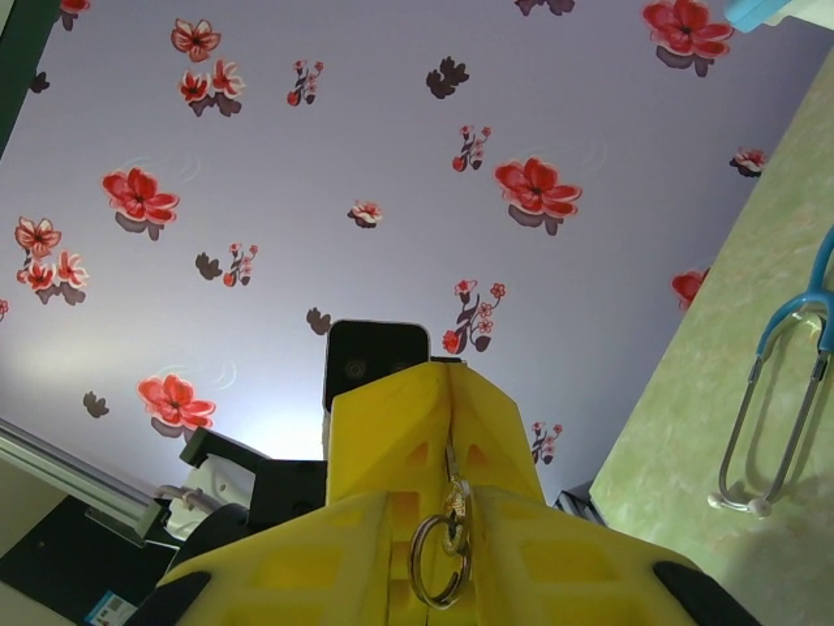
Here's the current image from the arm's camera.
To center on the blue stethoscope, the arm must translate right.
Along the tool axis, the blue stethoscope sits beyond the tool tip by 285 mm.
